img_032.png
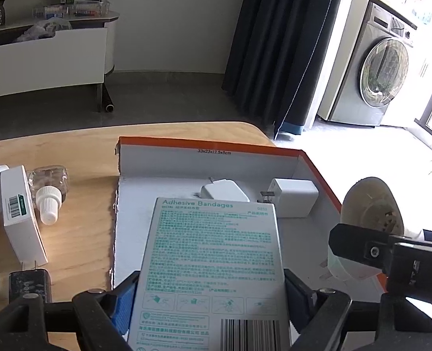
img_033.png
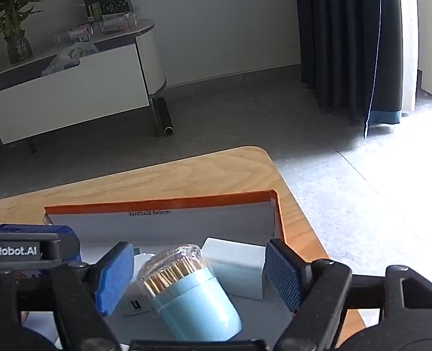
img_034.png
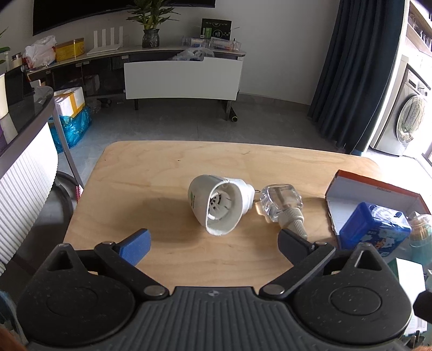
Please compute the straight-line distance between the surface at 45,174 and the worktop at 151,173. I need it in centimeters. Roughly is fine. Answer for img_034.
35 centimeters

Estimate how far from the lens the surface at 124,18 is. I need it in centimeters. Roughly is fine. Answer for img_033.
115 centimeters

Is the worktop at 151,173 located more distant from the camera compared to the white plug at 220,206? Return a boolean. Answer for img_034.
true

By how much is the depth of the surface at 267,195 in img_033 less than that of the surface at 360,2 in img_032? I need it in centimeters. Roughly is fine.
100 centimeters

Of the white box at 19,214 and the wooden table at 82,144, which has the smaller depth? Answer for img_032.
the white box

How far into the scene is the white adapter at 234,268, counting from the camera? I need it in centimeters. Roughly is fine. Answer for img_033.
23 centimeters

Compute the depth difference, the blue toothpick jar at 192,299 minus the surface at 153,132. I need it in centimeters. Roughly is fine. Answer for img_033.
-119 centimeters

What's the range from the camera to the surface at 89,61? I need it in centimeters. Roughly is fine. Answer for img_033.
103 centimeters

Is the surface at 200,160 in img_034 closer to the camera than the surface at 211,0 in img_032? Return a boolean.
true

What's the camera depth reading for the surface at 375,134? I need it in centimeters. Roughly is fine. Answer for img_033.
115 centimeters

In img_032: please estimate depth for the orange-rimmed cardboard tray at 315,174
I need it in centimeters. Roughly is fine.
34 centimeters

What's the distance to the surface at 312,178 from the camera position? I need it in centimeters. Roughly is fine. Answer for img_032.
34 centimeters

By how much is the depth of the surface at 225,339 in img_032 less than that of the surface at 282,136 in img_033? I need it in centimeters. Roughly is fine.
112 centimeters

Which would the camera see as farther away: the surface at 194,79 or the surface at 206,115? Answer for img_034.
the surface at 206,115

